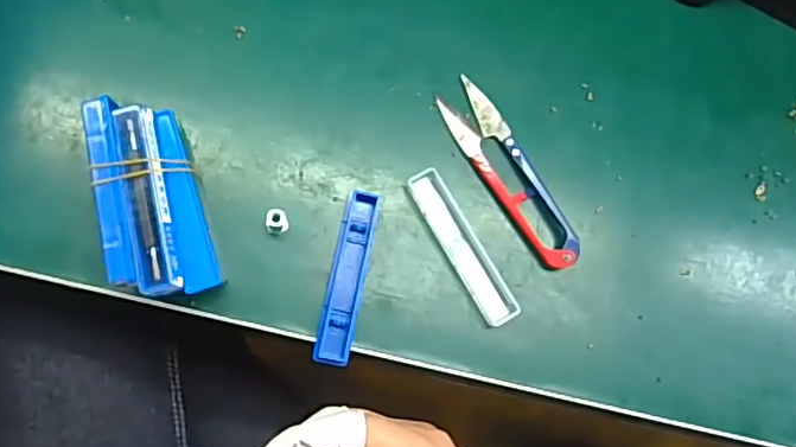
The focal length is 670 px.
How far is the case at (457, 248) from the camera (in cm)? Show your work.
Edge pixels: (416, 174), (507, 322)
Actual size: about 9.5 cm
Size in pixels = sqrt((507 - 416)^2 + (322 - 174)^2) = 174 px
Distance from the camera = focal length * actual size / size in pixels = 670 * 9.5 / 174 = 36.6 cm
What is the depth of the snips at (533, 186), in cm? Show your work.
Edge pixels: (461, 78), (576, 263)
Actual size: about 12.2 cm
Size in pixels = sqrt((576 - 461)^2 + (263 - 78)^2) = 218 px
Distance from the camera = focal length * actual size / size in pixels = 670 * 12.2 / 218 = 37.5 cm
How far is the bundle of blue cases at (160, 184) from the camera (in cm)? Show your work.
Edge pixels: (105, 95), (155, 297)
Actual size: about 10.4 cm
Size in pixels = sqrt((155 - 105)^2 + (297 - 95)^2) = 208 px
Distance from the camera = focal length * actual size / size in pixels = 670 * 10.4 / 208 = 33.5 cm
